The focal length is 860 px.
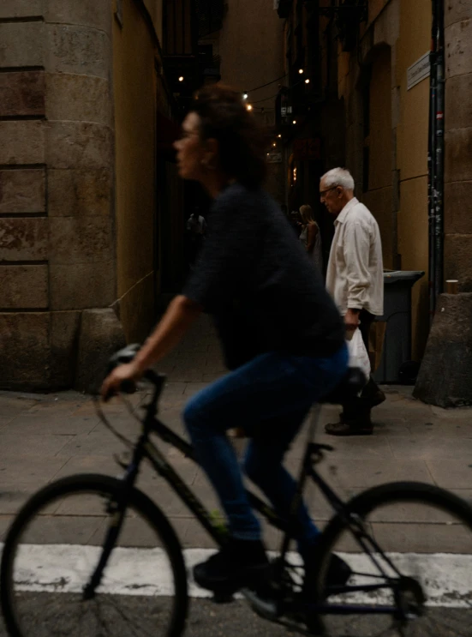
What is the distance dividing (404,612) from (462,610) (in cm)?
30

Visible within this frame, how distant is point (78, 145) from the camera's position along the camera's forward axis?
7523 millimetres

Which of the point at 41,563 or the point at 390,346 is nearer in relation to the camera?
the point at 41,563

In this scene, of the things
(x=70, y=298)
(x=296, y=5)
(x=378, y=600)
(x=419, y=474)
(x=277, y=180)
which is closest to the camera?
(x=378, y=600)

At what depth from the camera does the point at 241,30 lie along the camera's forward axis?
116 ft

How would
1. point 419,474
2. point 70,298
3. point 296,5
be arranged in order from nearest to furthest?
1. point 419,474
2. point 70,298
3. point 296,5

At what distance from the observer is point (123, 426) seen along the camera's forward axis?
21.1 ft

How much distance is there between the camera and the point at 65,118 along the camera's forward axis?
7465 mm

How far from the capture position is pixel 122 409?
23.0ft

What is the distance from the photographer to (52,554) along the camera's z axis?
2986 mm

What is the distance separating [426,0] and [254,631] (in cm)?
696

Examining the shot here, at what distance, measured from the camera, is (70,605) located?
9.53ft

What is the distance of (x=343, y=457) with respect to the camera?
5.56 m

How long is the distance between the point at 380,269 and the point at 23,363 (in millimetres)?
3366

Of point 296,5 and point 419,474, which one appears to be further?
point 296,5

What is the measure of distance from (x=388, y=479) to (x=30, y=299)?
3.83 metres

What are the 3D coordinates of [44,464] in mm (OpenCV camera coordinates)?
(-1229, 933, 5480)

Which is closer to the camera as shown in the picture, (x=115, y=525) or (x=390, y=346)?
(x=115, y=525)

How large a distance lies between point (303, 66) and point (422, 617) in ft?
65.5

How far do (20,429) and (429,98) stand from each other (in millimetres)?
4546

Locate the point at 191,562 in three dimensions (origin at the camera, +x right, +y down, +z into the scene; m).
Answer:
(-0.20, 1.10, 3.87)

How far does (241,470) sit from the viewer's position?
282cm

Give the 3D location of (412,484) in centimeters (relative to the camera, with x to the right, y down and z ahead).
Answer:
(55, 52, 268)
